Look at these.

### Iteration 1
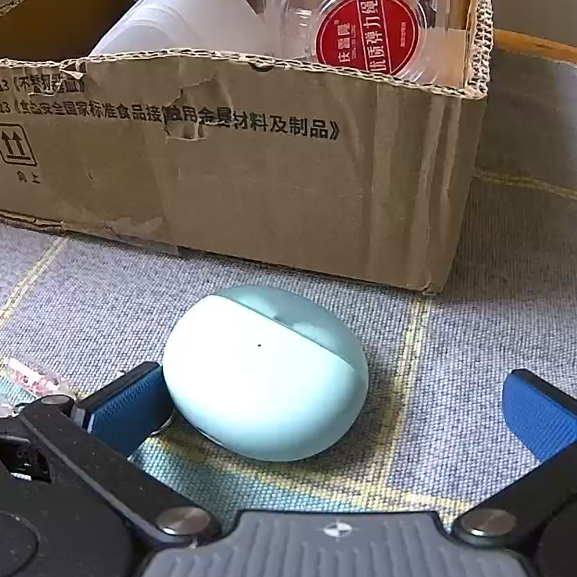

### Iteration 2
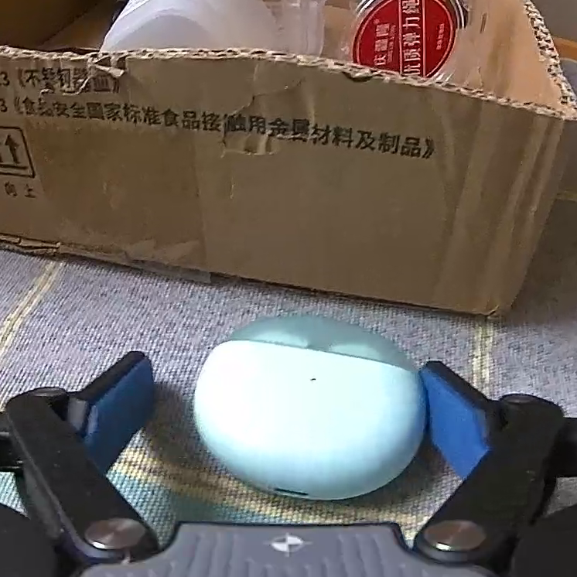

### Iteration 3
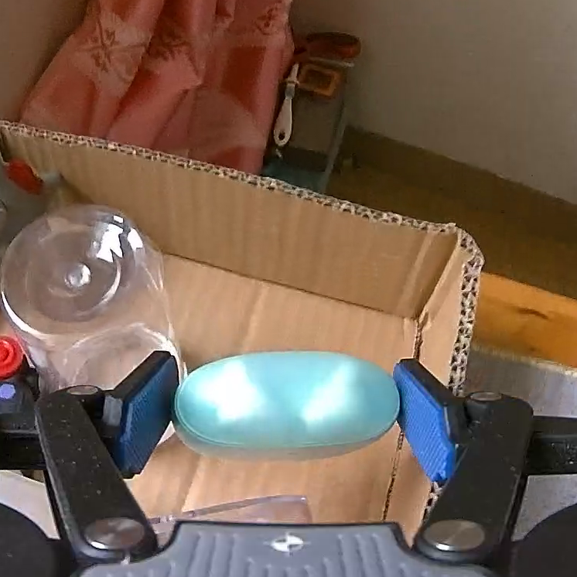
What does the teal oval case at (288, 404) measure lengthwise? I'd put the teal oval case at (288, 404) at 5.0 cm.
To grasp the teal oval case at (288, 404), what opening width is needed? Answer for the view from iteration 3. It measures about 2.4 cm.
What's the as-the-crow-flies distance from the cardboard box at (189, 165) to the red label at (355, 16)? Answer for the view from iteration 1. roughly 9.1 cm
